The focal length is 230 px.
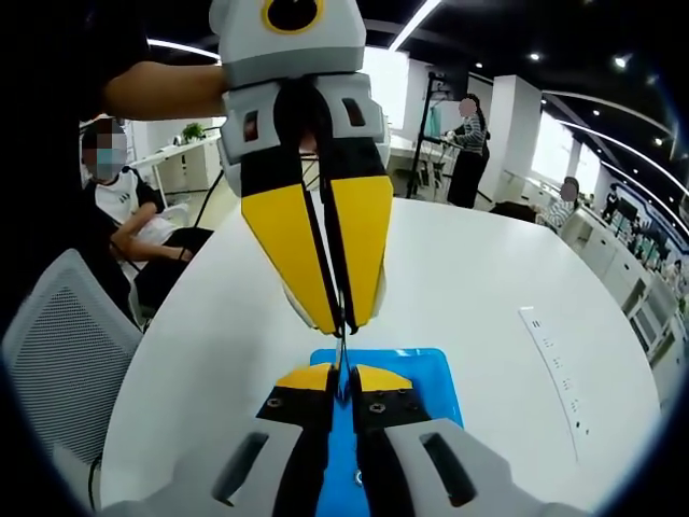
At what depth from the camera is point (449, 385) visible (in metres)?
0.161

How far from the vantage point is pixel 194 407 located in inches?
6.16

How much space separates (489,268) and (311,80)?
448mm

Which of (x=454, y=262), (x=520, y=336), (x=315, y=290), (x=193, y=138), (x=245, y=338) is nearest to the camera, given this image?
(x=315, y=290)

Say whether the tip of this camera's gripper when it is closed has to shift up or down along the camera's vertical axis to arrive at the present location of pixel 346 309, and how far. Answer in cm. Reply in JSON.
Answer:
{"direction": "up", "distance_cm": 4.8}

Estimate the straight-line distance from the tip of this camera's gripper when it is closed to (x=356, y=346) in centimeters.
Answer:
12.8

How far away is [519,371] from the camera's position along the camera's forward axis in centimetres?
21.2

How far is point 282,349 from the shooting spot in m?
0.234

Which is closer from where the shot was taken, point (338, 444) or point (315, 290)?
point (315, 290)

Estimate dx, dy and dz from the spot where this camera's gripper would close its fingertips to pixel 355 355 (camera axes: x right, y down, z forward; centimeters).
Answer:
(0.5, 1.8, 5.9)

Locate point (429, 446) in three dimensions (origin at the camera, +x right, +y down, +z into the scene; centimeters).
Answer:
(2.5, 5.5, 4.9)

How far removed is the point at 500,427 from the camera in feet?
0.513

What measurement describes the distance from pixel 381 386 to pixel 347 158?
90 mm

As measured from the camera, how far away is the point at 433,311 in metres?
0.299

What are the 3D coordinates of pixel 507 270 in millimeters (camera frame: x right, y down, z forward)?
(345, 16, 397)

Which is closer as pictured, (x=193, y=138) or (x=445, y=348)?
(x=445, y=348)

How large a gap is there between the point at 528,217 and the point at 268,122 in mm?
2335

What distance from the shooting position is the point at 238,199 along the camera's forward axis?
8.015 feet

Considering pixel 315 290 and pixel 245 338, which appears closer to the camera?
pixel 315 290

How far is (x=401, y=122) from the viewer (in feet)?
11.661

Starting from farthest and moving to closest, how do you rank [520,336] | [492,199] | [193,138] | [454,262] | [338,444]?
[492,199], [193,138], [454,262], [520,336], [338,444]

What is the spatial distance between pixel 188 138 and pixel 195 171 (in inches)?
25.20

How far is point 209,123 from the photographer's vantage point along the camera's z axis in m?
3.231

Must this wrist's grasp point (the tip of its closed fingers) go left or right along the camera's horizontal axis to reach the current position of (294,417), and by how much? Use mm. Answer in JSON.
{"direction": "left", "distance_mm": 21}

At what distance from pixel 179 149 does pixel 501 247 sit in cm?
343.2

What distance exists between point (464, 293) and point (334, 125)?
1.107 feet

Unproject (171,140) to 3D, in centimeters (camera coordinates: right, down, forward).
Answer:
(-293.4, -207.3, 256.0)
